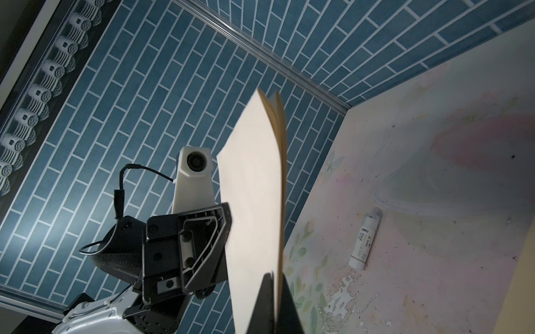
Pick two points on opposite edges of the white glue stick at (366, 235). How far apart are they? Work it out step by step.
Real span ≈ 9.8 cm
Edge pixels: (355, 268), (374, 214)
Span in the image = √((374 - 355)² + (268 - 214)²) = 57 px
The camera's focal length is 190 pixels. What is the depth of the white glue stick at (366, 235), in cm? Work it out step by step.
Depth = focal length · real span / span in the image = 190 · 9.8 / 57 = 32.7 cm
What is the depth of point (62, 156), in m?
0.59
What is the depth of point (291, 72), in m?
0.70
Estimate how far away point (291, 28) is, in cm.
53.8
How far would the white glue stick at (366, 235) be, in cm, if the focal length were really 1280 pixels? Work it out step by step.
Depth = focal length · real span / span in the image = 1280 · 9.8 / 57 = 220.1 cm
